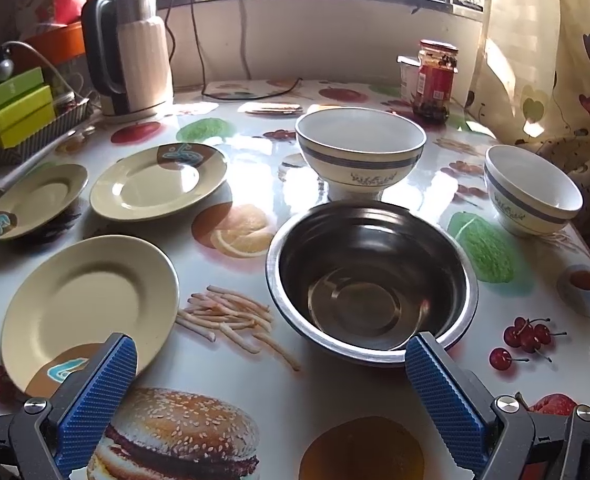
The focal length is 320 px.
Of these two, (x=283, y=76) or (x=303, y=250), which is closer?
(x=303, y=250)

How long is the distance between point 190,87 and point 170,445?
2.282 ft

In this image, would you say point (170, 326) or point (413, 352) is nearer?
point (413, 352)

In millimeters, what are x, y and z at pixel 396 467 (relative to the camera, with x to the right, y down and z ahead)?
(54, 114, 129)

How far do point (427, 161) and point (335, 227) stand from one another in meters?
0.216

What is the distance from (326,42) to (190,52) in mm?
322

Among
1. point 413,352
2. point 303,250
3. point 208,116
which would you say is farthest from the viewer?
point 208,116

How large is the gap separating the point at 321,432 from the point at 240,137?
361 millimetres

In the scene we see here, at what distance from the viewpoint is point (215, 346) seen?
0.605 feet

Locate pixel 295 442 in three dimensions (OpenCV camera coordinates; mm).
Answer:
(2, 103, 141)

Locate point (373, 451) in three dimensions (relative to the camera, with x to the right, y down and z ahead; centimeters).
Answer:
(4.2, 10.8, 13.6)

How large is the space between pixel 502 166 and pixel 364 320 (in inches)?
8.76

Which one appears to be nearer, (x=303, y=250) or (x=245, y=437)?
(x=245, y=437)

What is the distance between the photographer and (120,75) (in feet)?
1.399

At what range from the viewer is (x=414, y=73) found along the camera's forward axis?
0.491 meters

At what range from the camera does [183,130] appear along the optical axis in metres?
0.432

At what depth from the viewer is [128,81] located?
0.440 meters

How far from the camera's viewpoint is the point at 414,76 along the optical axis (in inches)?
19.53

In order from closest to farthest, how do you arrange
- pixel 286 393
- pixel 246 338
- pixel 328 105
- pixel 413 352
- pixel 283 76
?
pixel 413 352 < pixel 286 393 < pixel 246 338 < pixel 328 105 < pixel 283 76

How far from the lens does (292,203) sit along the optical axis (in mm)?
295

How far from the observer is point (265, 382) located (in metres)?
0.168

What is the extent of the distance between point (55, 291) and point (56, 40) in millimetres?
598

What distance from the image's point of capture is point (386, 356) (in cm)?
14.0
